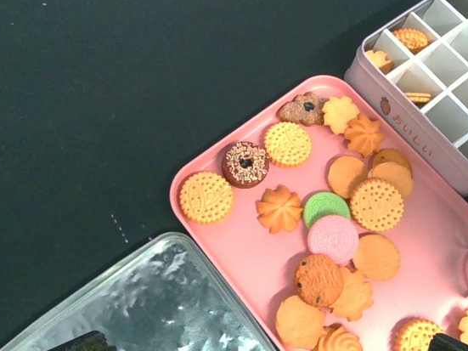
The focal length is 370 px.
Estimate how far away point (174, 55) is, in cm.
40.0
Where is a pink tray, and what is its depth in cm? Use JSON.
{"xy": [256, 257], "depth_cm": 32.5}
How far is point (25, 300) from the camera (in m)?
0.297
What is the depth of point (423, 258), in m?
0.339
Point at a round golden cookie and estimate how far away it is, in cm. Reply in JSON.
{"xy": [205, 189], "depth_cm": 33.3}
